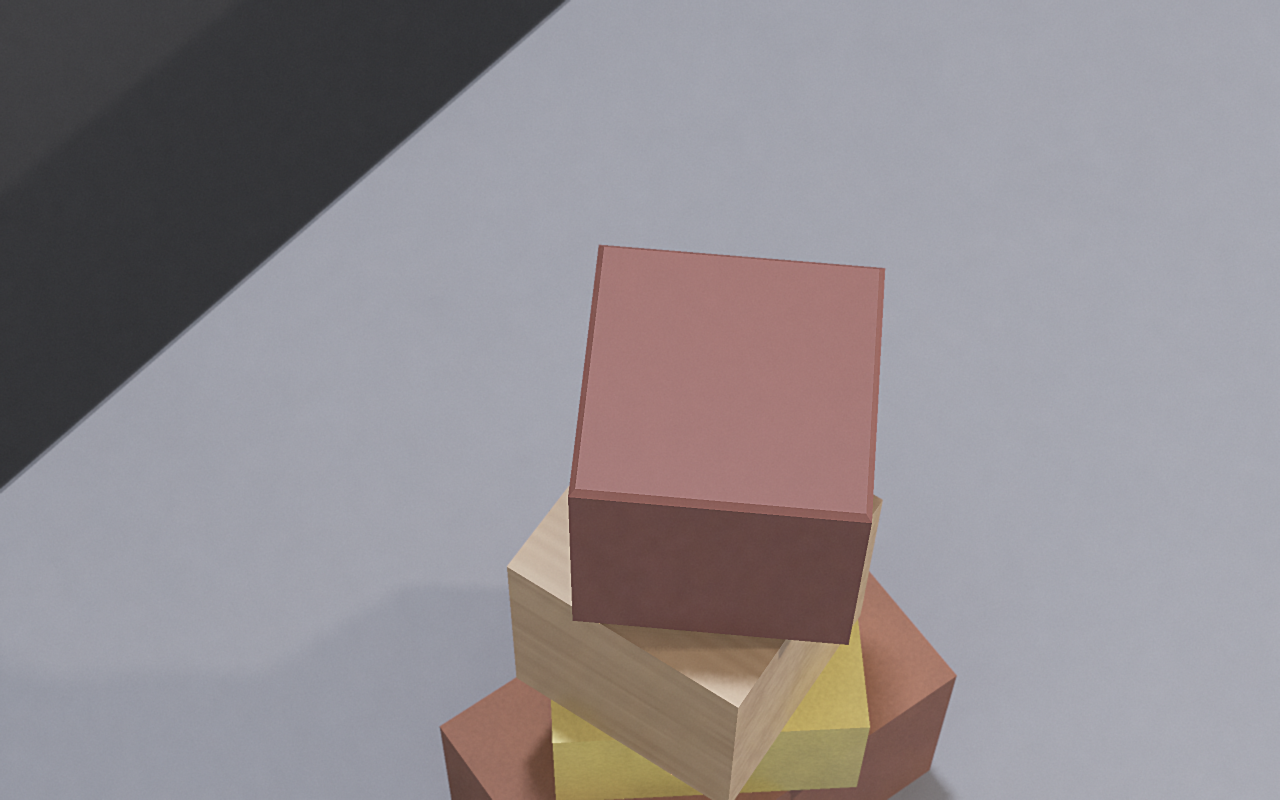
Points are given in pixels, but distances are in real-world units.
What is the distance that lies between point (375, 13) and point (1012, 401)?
0.29 m

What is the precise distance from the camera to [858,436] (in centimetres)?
34.8

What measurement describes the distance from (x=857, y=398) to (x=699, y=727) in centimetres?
6.6

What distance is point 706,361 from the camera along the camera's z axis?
13.91 inches

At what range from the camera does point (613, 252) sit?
363 millimetres

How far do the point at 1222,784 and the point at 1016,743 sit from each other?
0.04 metres

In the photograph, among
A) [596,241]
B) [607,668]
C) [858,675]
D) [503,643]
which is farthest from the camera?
[596,241]

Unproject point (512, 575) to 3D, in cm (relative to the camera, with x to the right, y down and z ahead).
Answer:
(-2.0, 2.7, 38.5)

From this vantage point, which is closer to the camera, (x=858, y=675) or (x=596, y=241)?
(x=858, y=675)

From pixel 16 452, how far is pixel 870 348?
43.5 centimetres

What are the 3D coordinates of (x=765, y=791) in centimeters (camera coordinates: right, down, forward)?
(2.2, 6.8, 43.8)

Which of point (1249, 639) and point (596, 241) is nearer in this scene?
point (1249, 639)

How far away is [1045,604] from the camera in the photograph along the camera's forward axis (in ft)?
1.66

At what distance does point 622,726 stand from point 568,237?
0.555ft

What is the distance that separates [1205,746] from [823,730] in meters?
0.11

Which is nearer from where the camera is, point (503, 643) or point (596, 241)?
point (503, 643)

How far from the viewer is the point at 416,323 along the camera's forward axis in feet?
1.77

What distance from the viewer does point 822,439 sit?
0.35 metres

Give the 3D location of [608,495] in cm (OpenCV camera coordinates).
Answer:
(-0.4, 1.3, 34.3)

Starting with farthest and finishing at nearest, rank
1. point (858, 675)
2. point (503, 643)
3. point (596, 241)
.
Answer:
point (596, 241), point (503, 643), point (858, 675)

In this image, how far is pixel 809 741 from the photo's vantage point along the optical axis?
42.0cm

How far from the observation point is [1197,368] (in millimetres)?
535

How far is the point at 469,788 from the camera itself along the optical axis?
451mm
